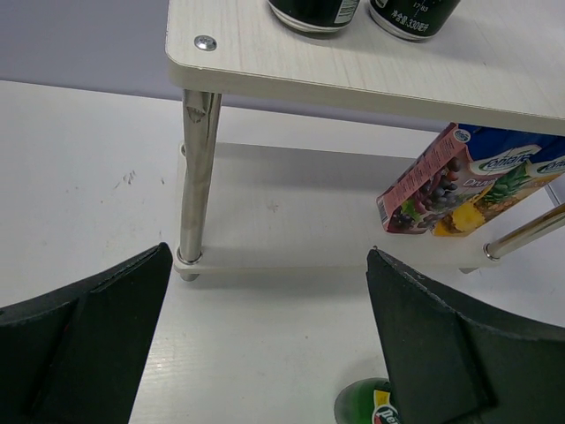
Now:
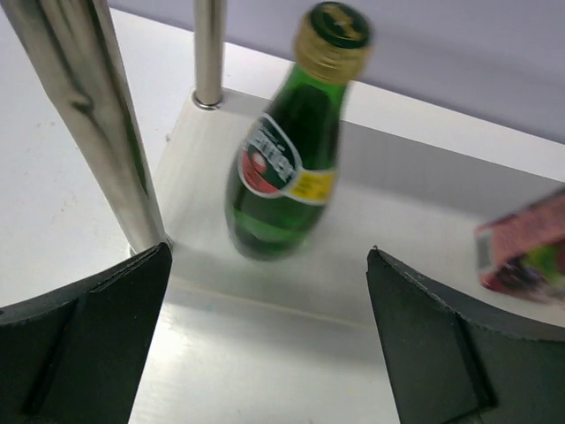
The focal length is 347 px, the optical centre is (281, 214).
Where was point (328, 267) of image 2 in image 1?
[296, 240]
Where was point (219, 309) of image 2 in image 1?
[233, 285]
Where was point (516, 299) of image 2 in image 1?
[406, 234]
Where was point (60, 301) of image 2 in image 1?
on the gripper
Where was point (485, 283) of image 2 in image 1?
[387, 229]
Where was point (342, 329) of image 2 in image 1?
[312, 279]
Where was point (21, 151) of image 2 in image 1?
[63, 212]
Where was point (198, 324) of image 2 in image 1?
[223, 297]
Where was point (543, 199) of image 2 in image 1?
[403, 175]
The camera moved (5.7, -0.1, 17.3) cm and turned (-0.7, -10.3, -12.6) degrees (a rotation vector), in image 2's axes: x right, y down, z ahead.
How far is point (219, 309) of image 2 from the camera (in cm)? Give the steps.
In image 1: (233, 285)
Lens distortion: small
With the camera's turn undone = (233, 285) rotated by (0.7, 10.3, 12.6) degrees = (282, 275)
Shift in x = 282 - 219 = 63 px
Pixels from centre = 282 - 281 = 1 px
Depth = (focal length * move right - pixels from centre * move ahead) / shift = (347 * 5.7 - 1 * 17.3) / 63 = (1977.9 - 17.3) / 63 = 1960.6 / 63 = 31.1 cm
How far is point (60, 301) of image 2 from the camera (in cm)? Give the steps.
In image 1: it moves with the camera, so can't triangulate
Depth by eye ~ 8.4 cm
